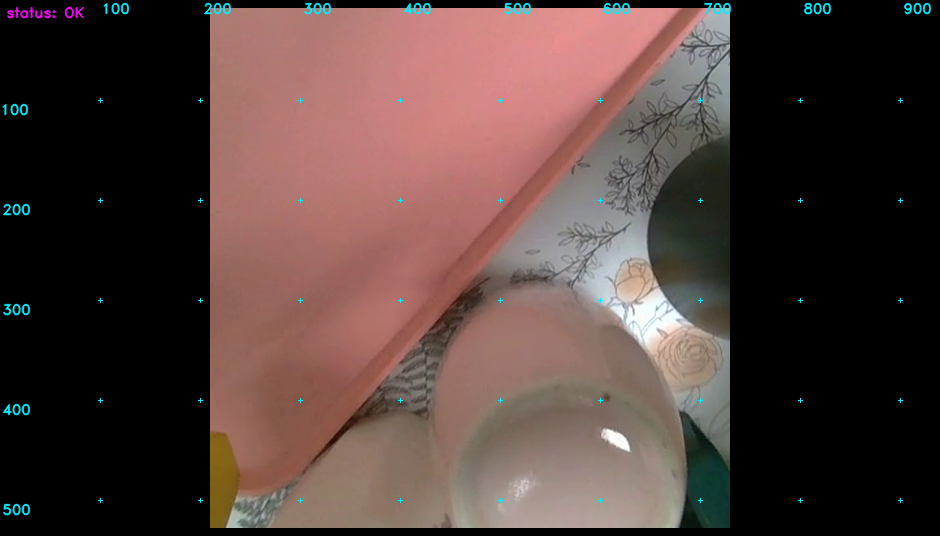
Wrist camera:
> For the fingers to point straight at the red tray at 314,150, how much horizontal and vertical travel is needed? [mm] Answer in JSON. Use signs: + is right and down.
{"right_mm": -71, "down_mm": -23}
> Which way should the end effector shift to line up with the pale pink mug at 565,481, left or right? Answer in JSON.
{"value": "right"}
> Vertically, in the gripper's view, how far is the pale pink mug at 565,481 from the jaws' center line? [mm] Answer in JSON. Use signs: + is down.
{"down_mm": 21}
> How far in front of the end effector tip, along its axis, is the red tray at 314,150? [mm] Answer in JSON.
{"value_mm": 145}
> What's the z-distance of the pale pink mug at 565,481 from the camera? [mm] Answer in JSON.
{"value_mm": 113}
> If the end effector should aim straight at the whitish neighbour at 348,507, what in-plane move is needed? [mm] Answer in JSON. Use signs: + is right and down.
{"right_mm": -44, "down_mm": 71}
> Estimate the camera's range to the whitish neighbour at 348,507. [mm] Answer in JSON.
{"value_mm": 165}
